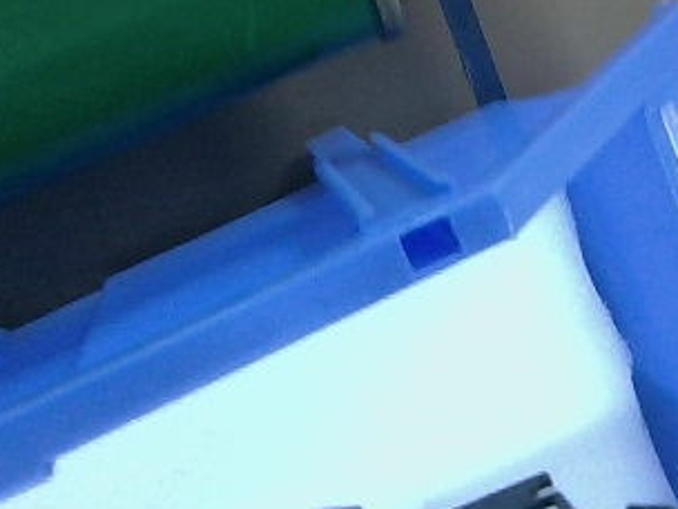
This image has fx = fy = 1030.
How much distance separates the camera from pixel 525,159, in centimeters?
20.3
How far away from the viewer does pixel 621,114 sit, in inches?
9.4
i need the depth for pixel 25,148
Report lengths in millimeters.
248
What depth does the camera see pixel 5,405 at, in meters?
0.197
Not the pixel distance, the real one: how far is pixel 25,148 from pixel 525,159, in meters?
0.119
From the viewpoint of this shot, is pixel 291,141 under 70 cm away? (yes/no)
yes
